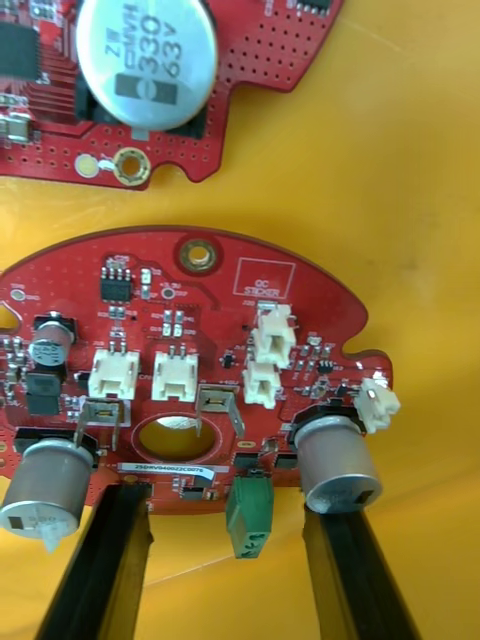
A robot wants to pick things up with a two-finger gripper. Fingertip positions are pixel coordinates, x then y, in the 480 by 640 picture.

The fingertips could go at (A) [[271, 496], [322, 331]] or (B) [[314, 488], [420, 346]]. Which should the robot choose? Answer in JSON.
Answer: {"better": "B", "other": "blocked"}

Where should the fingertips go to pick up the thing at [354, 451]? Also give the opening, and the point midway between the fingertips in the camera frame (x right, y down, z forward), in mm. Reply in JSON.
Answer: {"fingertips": [[237, 429], [419, 446]], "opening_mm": 46, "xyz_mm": [24, 29, 89]}

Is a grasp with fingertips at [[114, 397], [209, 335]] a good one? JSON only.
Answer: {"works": false, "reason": "slips"}

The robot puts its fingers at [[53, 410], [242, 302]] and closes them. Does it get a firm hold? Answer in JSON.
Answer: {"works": false, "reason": "blocked"}

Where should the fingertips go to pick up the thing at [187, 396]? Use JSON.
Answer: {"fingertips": [[142, 415], [150, 309]]}

